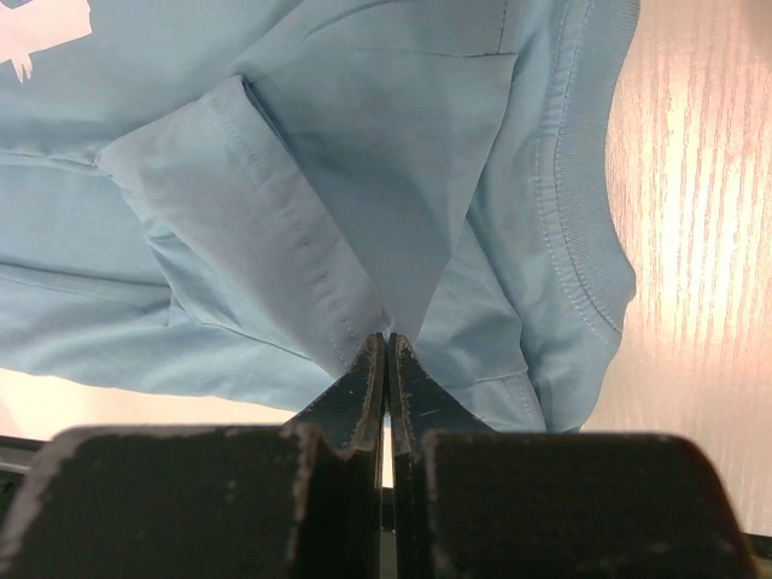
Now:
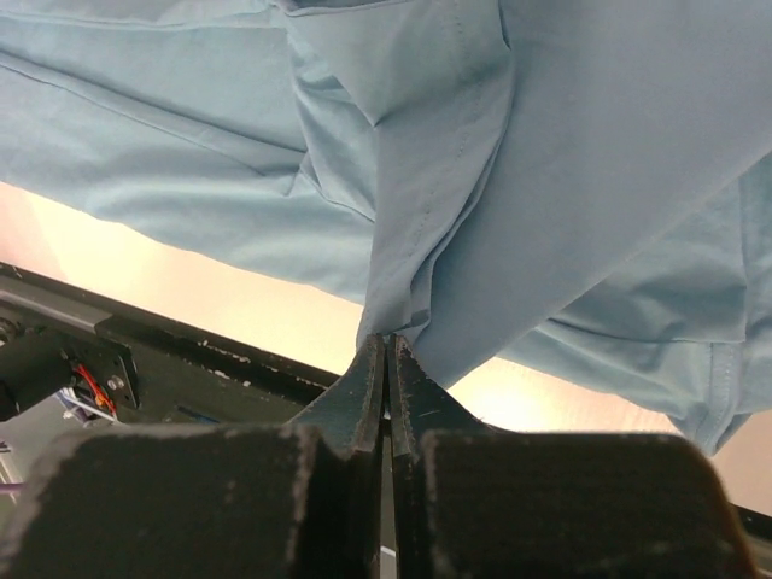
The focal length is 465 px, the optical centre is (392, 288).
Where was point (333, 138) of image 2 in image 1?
[188, 272]
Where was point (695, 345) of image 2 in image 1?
[493, 383]
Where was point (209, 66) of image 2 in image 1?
[90, 235]
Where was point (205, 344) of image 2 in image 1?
hidden
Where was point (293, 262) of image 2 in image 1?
[191, 379]
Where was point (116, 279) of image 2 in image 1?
[64, 424]
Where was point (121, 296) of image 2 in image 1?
hidden
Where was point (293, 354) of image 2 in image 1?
hidden
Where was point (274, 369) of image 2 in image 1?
hidden
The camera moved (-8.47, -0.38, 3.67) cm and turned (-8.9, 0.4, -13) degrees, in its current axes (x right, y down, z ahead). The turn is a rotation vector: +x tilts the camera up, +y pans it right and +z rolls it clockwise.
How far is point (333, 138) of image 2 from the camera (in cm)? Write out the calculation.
In image 1: (188, 272)
Lens distortion: small
Corrected for the turn = (188, 272) rotated by (8.9, -0.4, 13) degrees = (196, 151)
Shift in x = 196 - 333 = -137 px
Pixels from centre = 196 - 392 = -196 px
Depth = (focal length × move right - pixels from centre × move ahead) / shift = (465 × (-8.47) - (-196) × 3.67) / (-137) = (-3938.55 - (-719.32)) / (-137) = -3219.23 / (-137) = 23.5 cm
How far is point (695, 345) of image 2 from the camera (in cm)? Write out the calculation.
In image 1: (493, 383)
Lens distortion: small
Corrected for the turn = (493, 383) rotated by (8.9, -0.4, 13) degrees = (472, 329)
Shift in x = 472 - 695 = -223 px
Pixels from centre = 472 - 392 = 80 px
Depth = (focal length × move right - pixels from centre × move ahead) / shift = (465 × (-8.47) - 80 × 3.67) / (-223) = (-3938.55 - 293.6) / (-223) = -4232.15 / (-223) = 19.0 cm
